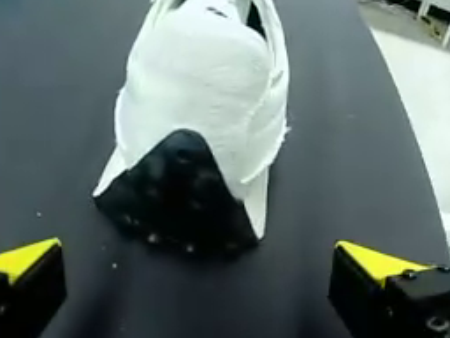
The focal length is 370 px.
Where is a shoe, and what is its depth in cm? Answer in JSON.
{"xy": [203, 99], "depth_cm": 13.1}
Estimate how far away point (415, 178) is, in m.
0.24
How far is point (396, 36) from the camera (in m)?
2.42
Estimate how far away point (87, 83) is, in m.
0.28
